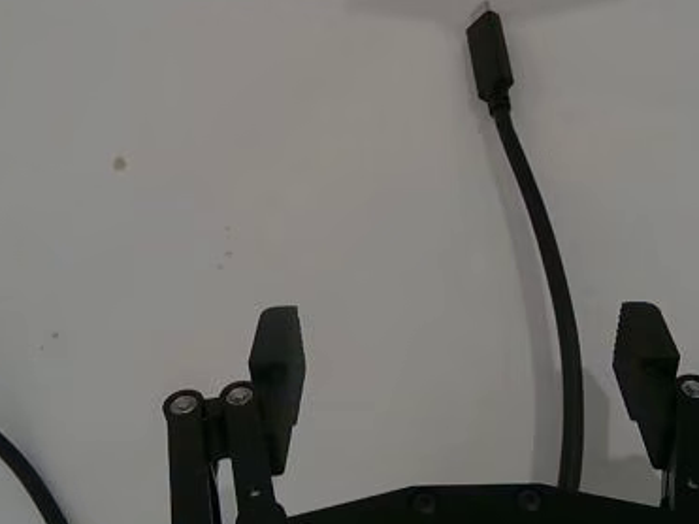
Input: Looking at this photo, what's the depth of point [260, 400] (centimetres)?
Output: 15cm
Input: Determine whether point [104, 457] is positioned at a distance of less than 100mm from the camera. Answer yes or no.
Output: no
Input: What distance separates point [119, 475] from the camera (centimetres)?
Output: 21cm
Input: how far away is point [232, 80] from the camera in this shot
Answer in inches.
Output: 10in
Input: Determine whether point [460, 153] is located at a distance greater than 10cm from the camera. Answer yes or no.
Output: yes
